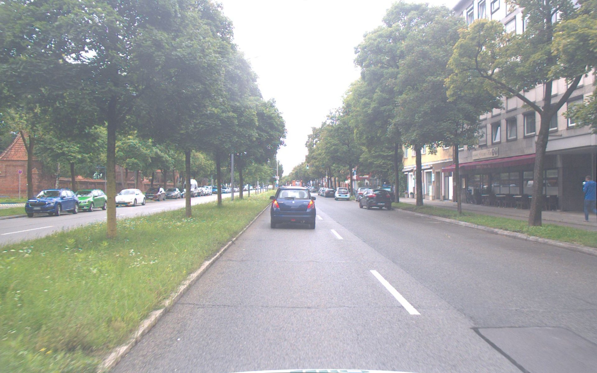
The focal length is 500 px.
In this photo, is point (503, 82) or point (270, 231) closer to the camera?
point (270, 231)

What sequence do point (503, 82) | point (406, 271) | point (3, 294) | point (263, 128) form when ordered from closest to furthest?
point (3, 294) → point (406, 271) → point (503, 82) → point (263, 128)

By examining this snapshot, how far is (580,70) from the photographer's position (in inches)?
439

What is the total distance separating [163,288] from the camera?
630cm

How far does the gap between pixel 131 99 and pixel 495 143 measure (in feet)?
96.1

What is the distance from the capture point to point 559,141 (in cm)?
2464

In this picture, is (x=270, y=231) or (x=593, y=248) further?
(x=270, y=231)

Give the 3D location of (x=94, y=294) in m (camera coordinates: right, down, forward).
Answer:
(-2.17, 1.10, 5.22)

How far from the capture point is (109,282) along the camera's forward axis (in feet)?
21.1

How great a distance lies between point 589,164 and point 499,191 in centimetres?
726

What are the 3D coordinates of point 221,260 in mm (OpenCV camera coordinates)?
(-1643, 1483, 10132)

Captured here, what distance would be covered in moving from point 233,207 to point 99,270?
71.2 feet

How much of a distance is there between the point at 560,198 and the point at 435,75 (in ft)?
32.9

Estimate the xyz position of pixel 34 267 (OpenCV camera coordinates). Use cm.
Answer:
(-394, 118, 736)

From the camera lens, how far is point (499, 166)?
34477 mm

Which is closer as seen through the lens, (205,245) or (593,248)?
(205,245)

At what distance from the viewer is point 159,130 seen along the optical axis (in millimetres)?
13725

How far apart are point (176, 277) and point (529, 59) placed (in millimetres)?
14266

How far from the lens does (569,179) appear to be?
2676cm

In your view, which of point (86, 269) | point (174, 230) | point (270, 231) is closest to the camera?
point (86, 269)

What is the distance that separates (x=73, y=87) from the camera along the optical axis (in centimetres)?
965

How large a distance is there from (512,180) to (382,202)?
31.9 ft

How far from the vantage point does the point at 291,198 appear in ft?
58.0
